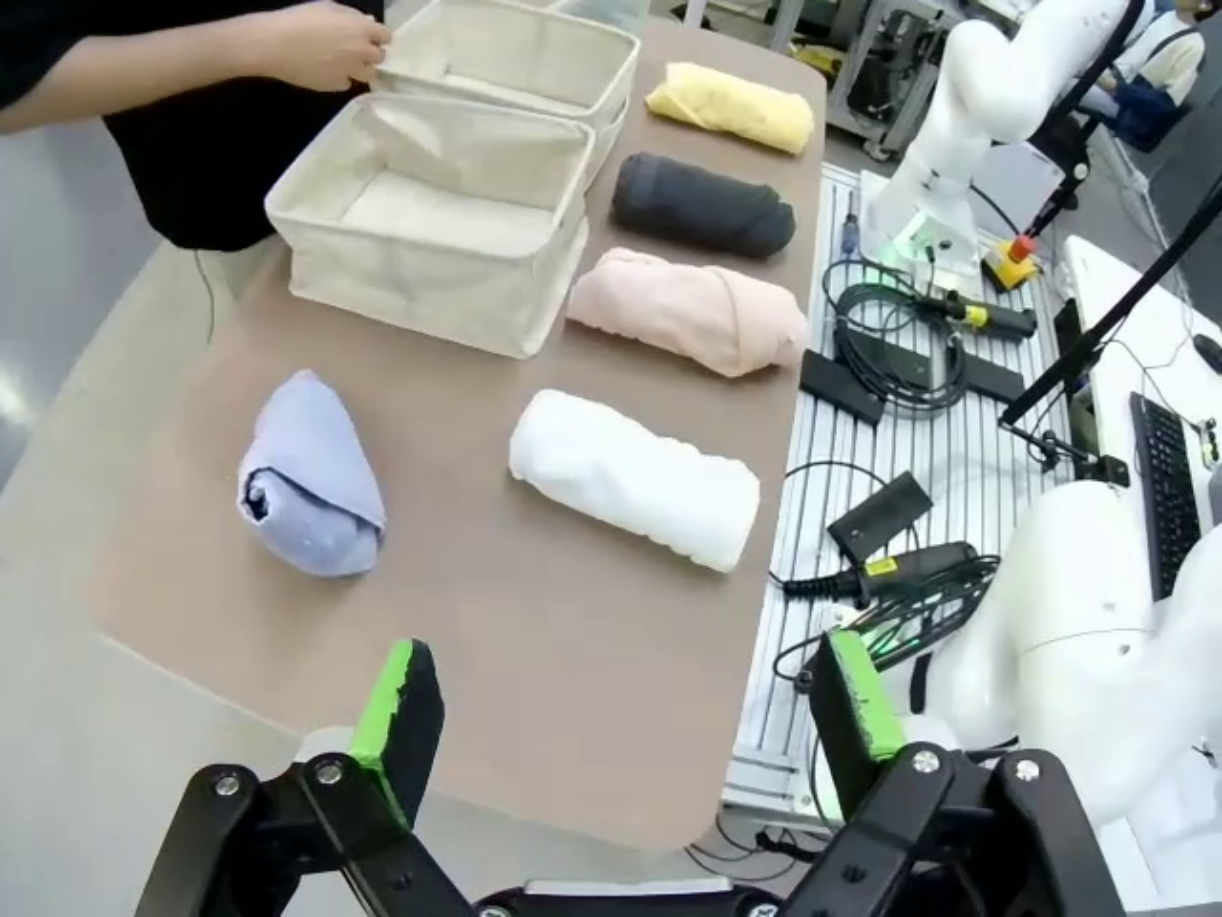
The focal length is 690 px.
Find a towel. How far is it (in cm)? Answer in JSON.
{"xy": [587, 457], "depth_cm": 54.8}
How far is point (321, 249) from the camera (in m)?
0.593
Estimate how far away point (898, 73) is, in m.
2.389
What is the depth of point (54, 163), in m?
1.852
